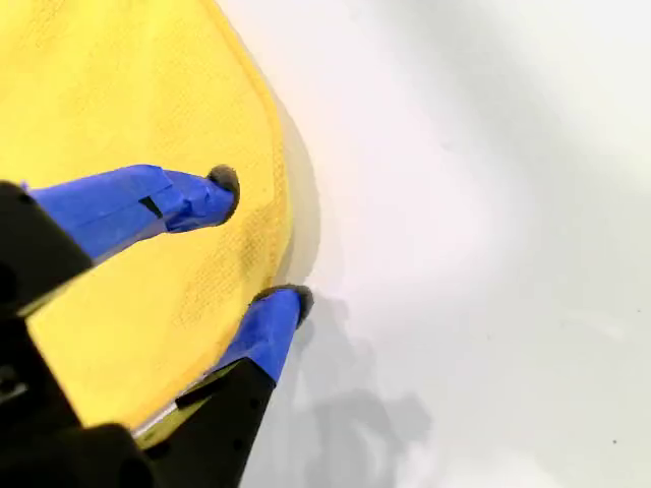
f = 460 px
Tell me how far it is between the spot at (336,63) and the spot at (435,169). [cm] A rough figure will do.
Roughly 6cm
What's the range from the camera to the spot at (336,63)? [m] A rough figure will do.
Roughly 0.18m
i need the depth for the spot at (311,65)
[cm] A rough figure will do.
Roughly 18cm
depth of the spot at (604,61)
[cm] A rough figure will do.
Roughly 15cm
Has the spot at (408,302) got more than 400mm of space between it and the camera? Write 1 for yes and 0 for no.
0
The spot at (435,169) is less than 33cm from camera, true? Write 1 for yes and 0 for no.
1
